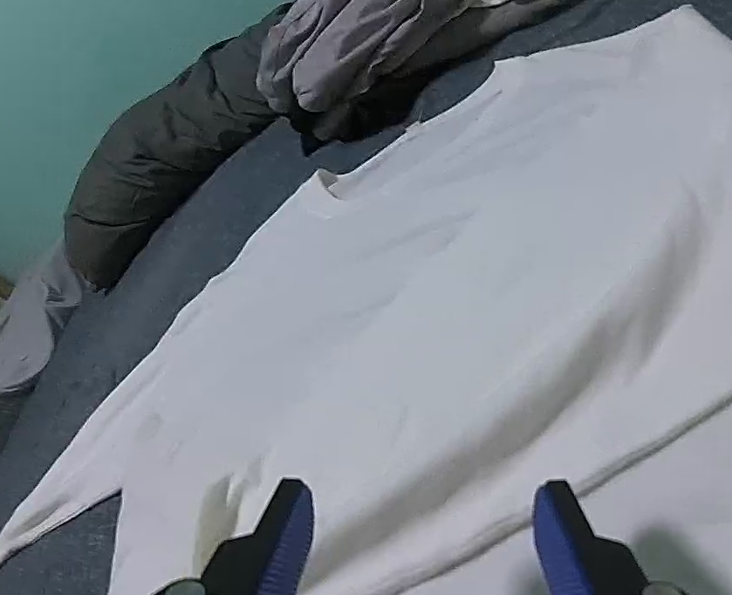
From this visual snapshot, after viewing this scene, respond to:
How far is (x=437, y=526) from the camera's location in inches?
6.85

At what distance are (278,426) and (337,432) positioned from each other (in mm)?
48

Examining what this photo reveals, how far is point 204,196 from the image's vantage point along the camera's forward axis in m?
0.883

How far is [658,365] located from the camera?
0.496ft

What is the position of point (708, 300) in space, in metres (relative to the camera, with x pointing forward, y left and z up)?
(0.149, -0.110, 0.001)

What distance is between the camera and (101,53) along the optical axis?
1.154 meters

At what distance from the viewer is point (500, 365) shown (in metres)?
0.200

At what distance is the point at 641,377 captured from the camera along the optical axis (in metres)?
0.154

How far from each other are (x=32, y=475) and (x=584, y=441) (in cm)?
77.9

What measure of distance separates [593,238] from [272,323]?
0.224 m

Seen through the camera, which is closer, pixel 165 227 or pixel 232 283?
pixel 232 283

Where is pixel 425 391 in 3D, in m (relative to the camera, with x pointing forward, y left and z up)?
(0.219, -0.024, -0.039)

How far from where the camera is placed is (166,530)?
11.54 inches

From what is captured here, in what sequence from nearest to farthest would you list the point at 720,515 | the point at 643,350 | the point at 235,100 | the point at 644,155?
the point at 720,515 → the point at 643,350 → the point at 644,155 → the point at 235,100

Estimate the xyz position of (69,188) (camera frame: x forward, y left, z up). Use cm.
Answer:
(146.3, 92.0, 35.3)

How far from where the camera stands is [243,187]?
2.395 feet

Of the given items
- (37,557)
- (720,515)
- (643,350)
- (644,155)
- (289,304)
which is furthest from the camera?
(37,557)

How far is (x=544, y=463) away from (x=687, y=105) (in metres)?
0.186

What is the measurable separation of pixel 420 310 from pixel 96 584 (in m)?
0.324

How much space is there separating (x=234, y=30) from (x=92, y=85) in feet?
1.439

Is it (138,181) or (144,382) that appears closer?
(144,382)

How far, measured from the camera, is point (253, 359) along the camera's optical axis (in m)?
0.348

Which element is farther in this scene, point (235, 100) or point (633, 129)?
point (235, 100)
